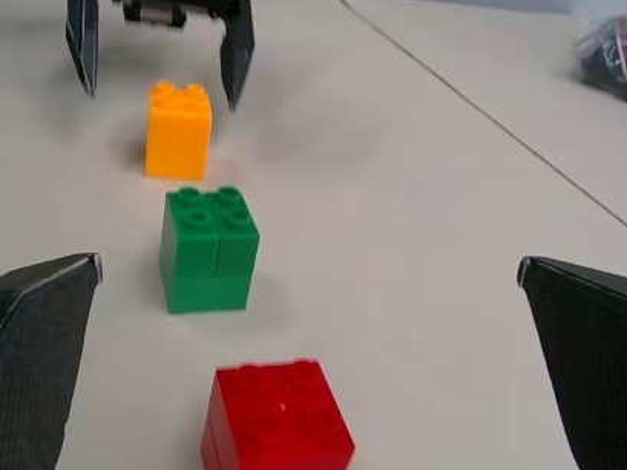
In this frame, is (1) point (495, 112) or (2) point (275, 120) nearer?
(2) point (275, 120)

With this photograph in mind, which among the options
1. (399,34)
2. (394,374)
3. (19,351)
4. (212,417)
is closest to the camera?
(19,351)

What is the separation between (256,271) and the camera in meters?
0.259

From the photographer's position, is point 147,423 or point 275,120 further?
point 275,120

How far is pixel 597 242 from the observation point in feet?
1.135

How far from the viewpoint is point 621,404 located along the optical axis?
0.248 ft

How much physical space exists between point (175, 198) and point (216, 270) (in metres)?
0.031

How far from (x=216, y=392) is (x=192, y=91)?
0.592 ft

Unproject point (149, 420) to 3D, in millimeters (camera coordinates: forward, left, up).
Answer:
(186, 51, -58)

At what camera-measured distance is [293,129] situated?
0.377m

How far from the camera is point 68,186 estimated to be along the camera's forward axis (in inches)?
11.00

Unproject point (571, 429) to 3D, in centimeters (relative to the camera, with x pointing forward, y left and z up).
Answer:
(8.8, -3.7, -2.8)

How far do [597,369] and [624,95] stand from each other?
1.993ft

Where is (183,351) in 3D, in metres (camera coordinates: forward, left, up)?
(0.214, 0.046, -0.041)

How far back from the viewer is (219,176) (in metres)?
0.315

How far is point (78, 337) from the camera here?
3.46 inches

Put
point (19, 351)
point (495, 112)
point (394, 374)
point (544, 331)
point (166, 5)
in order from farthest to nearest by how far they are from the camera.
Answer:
point (495, 112), point (166, 5), point (394, 374), point (544, 331), point (19, 351)

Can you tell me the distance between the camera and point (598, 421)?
0.080 meters

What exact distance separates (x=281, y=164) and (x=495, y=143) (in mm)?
179

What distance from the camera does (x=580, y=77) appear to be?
2.102ft

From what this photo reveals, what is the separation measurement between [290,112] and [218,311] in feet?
0.653

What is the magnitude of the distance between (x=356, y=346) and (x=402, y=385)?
2.3 cm

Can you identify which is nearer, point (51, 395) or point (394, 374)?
point (51, 395)
